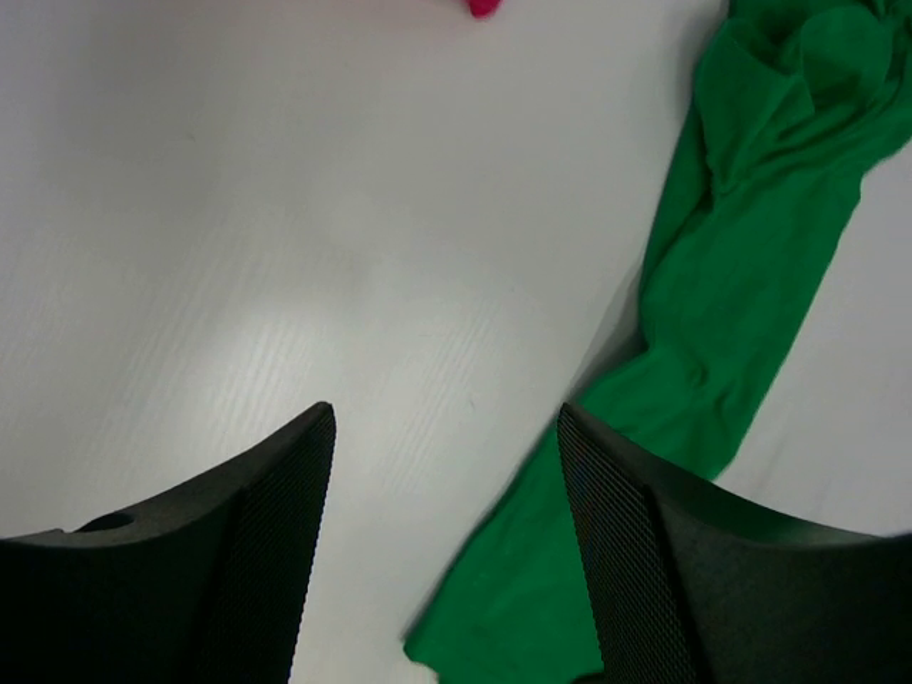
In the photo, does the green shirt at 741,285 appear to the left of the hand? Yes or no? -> No
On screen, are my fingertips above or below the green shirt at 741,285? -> Below
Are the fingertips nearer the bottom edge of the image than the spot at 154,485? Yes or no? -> No
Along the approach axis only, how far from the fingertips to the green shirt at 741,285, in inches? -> ~7.7 inches
